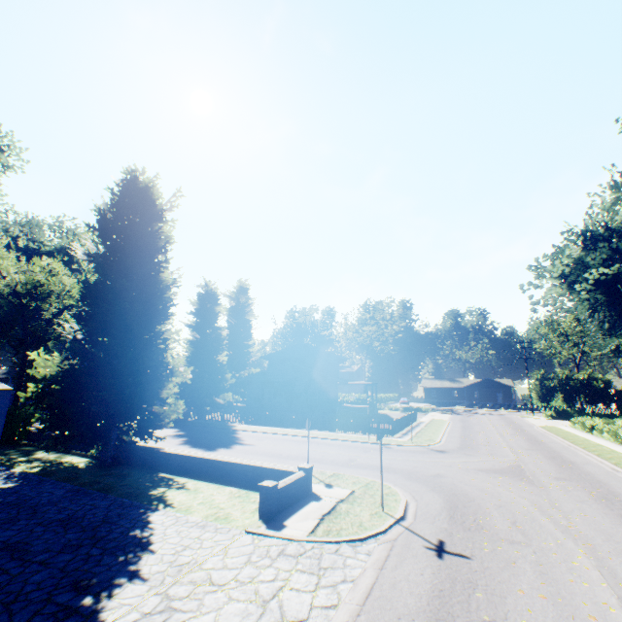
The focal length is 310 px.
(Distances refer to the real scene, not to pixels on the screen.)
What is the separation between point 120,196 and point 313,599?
18924mm

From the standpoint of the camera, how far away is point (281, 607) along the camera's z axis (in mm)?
5523

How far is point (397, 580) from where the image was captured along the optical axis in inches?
253

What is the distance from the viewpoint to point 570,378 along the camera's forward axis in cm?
4559

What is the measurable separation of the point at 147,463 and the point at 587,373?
55.7m

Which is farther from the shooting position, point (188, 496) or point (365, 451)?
point (365, 451)

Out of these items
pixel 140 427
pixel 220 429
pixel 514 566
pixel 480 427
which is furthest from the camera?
pixel 480 427

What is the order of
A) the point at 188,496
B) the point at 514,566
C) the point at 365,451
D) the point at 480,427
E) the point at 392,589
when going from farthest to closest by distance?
the point at 480,427, the point at 365,451, the point at 188,496, the point at 514,566, the point at 392,589

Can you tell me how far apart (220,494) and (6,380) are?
3758 inches

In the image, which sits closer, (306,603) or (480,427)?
(306,603)

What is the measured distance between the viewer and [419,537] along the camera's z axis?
8273mm

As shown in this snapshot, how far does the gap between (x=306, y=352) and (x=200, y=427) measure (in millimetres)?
20252

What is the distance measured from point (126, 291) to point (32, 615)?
12920 mm

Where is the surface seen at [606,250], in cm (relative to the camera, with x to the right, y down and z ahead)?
(1875, -385, 1970)

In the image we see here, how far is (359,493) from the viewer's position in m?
11.4

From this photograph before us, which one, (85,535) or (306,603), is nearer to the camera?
(306,603)

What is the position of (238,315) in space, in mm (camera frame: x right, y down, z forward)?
(-14733, 890, 63281)

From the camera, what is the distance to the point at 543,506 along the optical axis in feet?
35.1

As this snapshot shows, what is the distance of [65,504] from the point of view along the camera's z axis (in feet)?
33.0

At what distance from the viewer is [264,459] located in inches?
664

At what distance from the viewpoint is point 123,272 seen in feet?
50.4

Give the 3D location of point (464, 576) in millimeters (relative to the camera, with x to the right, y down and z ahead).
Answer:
(3251, 5646, 6605)

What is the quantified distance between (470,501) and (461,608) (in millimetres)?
6374
